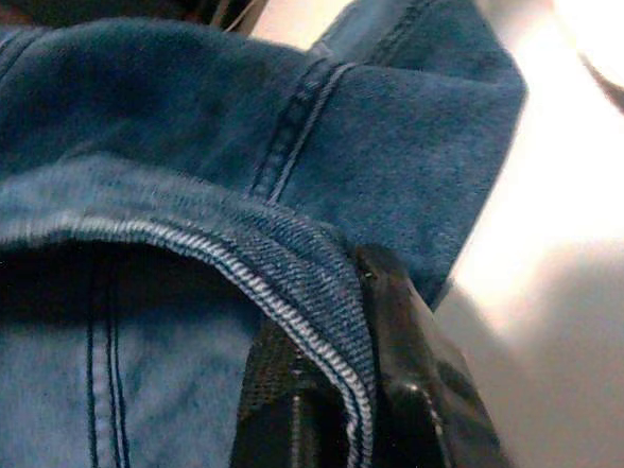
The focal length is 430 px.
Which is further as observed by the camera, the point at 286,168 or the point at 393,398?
the point at 286,168

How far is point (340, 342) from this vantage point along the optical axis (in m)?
0.061

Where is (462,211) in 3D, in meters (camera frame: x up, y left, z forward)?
(0.006, -0.041, 0.118)

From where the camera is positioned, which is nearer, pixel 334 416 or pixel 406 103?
pixel 334 416

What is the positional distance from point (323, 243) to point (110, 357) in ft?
0.242

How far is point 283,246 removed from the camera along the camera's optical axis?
2.79 inches

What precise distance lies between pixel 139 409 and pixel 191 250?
0.064m

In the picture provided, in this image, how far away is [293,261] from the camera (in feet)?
0.222

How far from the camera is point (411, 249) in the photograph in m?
0.119

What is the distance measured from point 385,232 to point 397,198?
11 mm

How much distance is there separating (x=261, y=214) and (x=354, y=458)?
0.133 ft

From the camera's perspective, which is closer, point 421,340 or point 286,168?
point 421,340

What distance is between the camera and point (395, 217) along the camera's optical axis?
0.122 meters

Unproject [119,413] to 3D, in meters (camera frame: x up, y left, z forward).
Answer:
(-0.046, 0.049, 0.109)

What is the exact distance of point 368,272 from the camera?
73 mm

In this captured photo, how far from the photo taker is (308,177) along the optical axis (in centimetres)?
13.3

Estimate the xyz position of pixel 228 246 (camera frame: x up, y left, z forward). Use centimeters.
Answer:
(-0.2, 1.2, 6.5)

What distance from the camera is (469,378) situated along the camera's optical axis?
65 mm

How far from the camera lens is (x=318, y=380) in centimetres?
5.8
